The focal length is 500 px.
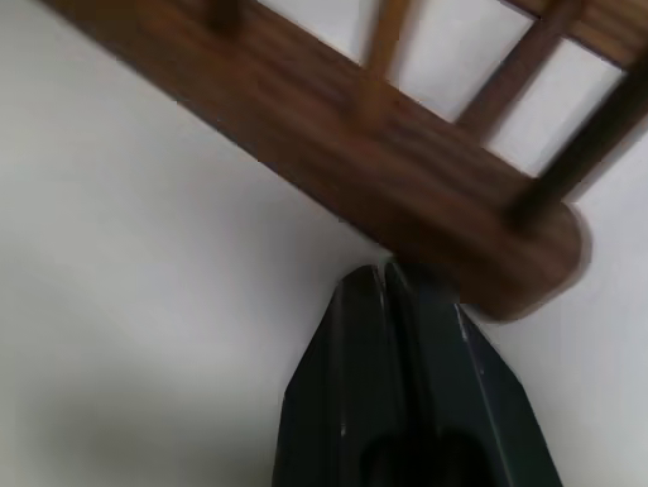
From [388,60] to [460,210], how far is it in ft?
0.097

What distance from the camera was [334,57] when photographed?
103 mm

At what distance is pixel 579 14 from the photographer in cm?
14.9

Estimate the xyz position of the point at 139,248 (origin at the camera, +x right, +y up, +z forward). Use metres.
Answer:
(-0.037, -0.001, 0.100)

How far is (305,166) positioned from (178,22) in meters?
0.040

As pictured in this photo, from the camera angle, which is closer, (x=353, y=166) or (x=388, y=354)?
(x=388, y=354)

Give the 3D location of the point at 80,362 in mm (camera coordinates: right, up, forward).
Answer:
(-44, -21, 90)

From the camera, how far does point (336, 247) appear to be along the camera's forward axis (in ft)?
0.333

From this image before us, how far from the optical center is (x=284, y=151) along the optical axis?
104mm

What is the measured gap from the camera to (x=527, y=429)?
0.059 metres

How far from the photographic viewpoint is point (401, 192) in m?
0.091

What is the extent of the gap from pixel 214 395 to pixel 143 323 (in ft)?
0.064

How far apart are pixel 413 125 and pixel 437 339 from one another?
0.047m

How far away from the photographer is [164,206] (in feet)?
0.344

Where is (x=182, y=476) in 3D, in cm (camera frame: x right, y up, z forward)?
(-2.3, -3.9, 8.3)

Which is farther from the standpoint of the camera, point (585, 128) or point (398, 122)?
point (398, 122)

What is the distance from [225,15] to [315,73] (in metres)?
0.022

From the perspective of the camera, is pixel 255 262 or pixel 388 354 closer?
pixel 388 354

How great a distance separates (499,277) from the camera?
8.9 cm

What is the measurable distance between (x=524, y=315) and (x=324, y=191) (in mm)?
47

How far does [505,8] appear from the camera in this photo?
5.92 inches
